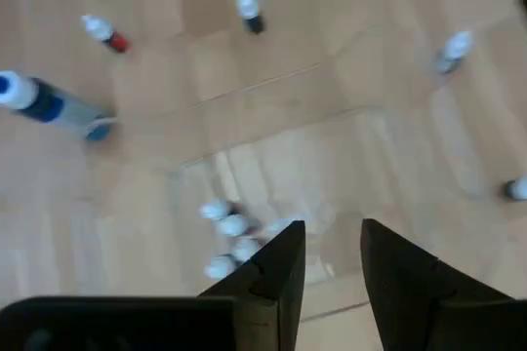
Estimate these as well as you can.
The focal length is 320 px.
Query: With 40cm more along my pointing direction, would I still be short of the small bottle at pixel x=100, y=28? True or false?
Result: False.
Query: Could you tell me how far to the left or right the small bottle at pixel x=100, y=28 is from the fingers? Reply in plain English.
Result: The arm's lateral step to align the jaws with the small bottle at pixel x=100, y=28 is 22.9cm left.
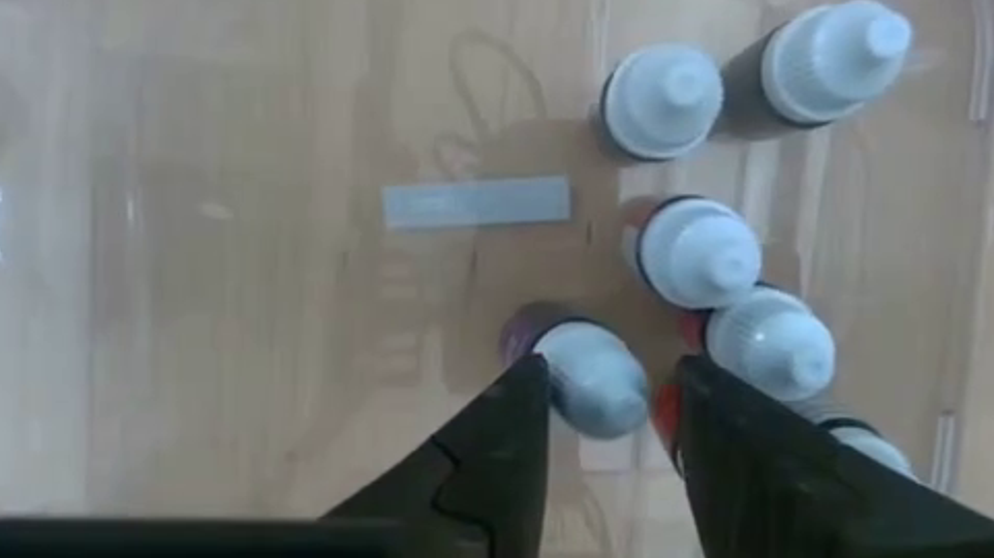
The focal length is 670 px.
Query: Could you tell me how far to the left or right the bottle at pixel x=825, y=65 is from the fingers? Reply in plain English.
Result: The arm's lateral step to align the jaws with the bottle at pixel x=825, y=65 is 2.9cm right.
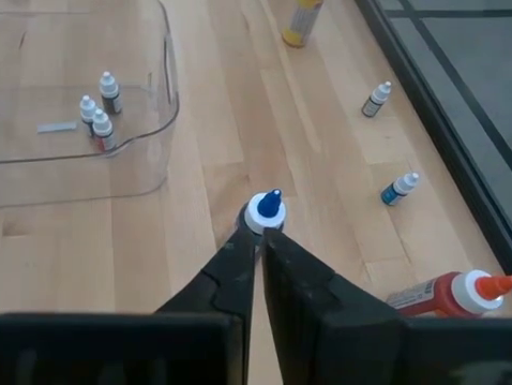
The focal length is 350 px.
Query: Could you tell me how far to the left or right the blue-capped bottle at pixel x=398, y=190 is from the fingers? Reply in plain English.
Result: The arm's lateral step to align the jaws with the blue-capped bottle at pixel x=398, y=190 is 16.2cm right.
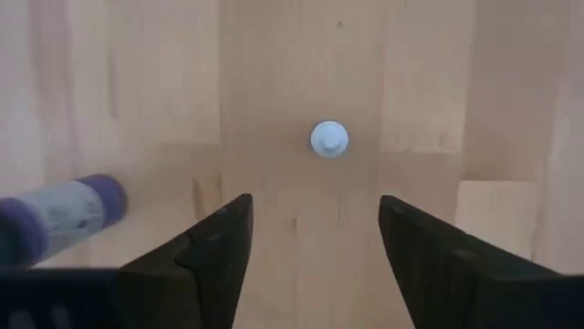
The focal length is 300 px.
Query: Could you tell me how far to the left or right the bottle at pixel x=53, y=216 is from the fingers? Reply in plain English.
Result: The arm's lateral step to align the jaws with the bottle at pixel x=53, y=216 is 11.9cm left.
